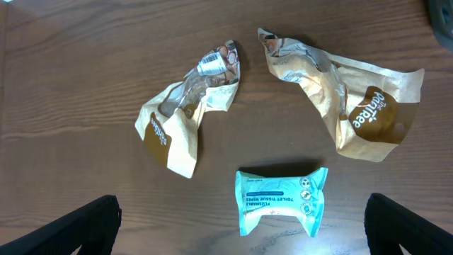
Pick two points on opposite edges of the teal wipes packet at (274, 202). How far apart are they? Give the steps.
Physical size ≈ 11.2 cm
Edges: (237, 202), (323, 202)
Apparent size = 323 - 237 = 86 px
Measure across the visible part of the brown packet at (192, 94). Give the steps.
Physical size ≈ 19.9 cm
Edges: (157, 158), (218, 47)
Apparent size = sqrt((218 - 157)^2 + (158 - 47)^2) = 127 px
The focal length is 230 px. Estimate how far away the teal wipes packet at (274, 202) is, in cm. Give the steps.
Distance = focal length * physical size / apparent size = 230 * 11.2 / 86 = 30.0 cm
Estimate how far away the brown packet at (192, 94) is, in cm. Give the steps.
Distance = focal length * physical size / apparent size = 230 * 19.9 / 127 = 36.0 cm
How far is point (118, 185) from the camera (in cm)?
41.7
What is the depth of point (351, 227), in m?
0.299
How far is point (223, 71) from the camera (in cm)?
33.0
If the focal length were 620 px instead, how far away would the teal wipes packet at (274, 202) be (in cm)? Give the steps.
Distance = focal length * physical size / apparent size = 620 * 11.2 / 86 = 80.7 cm
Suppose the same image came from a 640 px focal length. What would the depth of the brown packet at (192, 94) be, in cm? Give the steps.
Distance = focal length * physical size / apparent size = 640 * 19.9 / 127 = 100.3 cm
